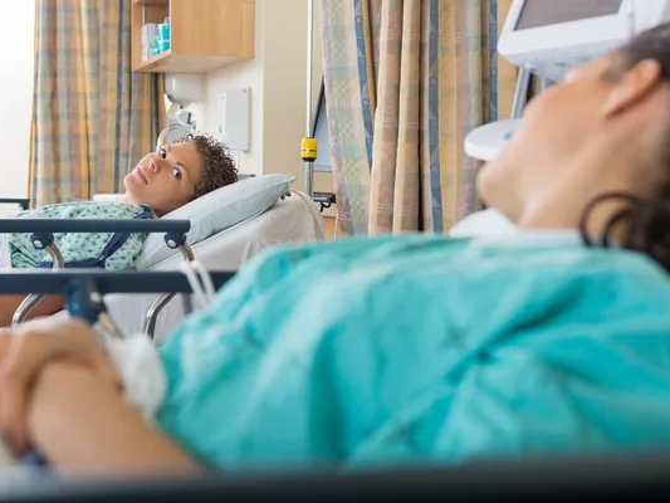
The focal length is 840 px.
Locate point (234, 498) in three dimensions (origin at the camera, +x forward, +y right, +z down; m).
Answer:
(0.43, -0.05, 0.13)

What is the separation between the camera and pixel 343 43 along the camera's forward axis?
2.82 meters

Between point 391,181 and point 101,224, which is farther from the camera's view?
point 391,181

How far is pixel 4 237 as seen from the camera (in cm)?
248

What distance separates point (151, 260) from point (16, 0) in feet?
10.5

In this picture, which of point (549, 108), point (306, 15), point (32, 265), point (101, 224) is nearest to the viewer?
point (549, 108)

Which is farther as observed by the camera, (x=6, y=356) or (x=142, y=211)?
(x=142, y=211)

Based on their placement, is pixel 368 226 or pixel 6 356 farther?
pixel 368 226

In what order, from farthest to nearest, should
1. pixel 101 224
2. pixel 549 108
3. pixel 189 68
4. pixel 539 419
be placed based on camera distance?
1. pixel 189 68
2. pixel 101 224
3. pixel 549 108
4. pixel 539 419

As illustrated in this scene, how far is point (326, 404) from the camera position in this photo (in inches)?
29.1

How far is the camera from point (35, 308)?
2.29m

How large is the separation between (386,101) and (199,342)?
178 cm

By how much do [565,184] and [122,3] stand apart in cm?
417

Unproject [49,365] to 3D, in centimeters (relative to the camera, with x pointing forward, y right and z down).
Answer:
(76, -26, 10)

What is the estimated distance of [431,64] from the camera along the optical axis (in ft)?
7.96

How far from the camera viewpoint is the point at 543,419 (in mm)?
645

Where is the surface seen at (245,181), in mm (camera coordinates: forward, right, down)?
(2542, -270, -211)

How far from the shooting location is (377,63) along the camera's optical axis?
9.04 feet

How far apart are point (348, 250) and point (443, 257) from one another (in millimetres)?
134

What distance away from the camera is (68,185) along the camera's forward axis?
4581mm

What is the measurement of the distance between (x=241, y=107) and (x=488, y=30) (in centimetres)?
163

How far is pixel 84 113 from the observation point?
466 centimetres

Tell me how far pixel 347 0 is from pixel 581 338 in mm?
2270
